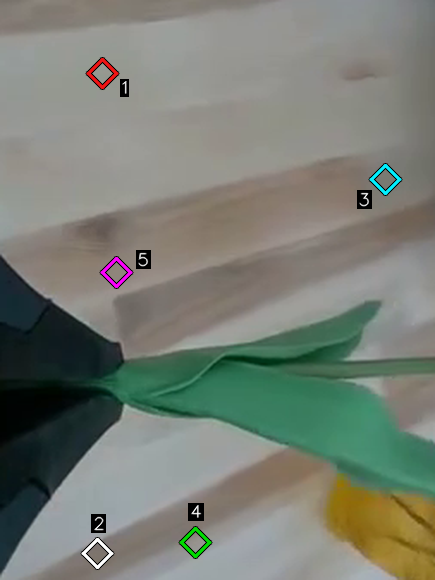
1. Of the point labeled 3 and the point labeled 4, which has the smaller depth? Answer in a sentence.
Between the point labeled 3 and the point labeled 4, the one closer to the camera is the point labeled 4.
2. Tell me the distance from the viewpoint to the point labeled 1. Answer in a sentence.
The point labeled 1 appears at a camera distance of 28.2 centimeters.
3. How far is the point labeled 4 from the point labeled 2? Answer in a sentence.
The point labeled 2 lies at a distance from the point labeled 4 of about 6.5 centimeters.
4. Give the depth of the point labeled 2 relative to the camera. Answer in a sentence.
The estimated depth of the point labeled 2 from the camera is 30.5 centimeters.
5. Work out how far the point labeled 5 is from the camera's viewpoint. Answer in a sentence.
The estimated depth of the point labeled 5 from the camera is 29.5 centimeters.
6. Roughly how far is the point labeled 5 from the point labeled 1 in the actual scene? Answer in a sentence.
The direct distance between the point labeled 5 and the point labeled 1 works out to 10.0 centimeters.
